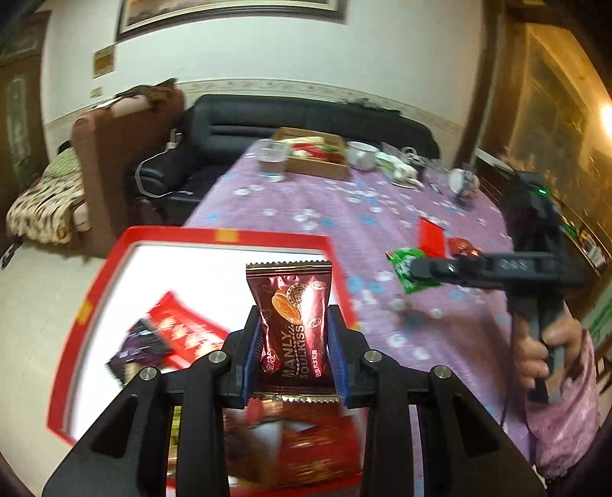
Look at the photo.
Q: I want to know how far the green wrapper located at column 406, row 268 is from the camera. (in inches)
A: 8.2 in.
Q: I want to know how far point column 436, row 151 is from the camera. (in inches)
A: 58.0 in.
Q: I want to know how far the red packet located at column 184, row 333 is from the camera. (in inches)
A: 6.7 in.
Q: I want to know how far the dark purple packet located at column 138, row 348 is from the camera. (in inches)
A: 5.7 in.
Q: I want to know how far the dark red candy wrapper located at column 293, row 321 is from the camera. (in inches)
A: 4.4 in.
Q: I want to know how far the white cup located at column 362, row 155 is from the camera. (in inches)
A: 21.9 in.
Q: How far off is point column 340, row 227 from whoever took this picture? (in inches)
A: 14.5 in.
